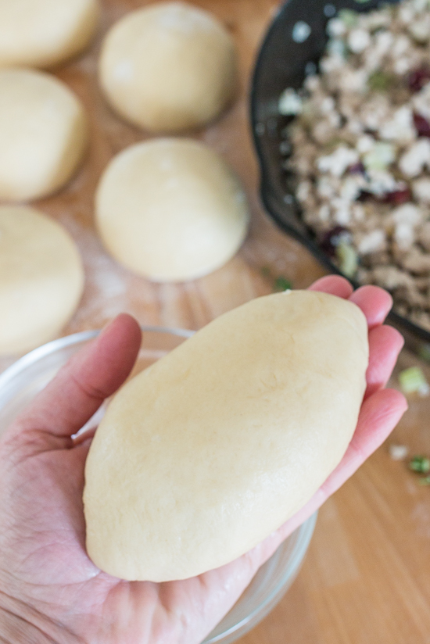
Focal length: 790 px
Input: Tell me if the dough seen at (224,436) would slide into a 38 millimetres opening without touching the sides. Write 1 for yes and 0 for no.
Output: 0
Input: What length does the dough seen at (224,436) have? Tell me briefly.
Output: About 130 millimetres.
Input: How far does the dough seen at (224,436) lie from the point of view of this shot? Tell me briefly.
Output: 274 millimetres, roughly.
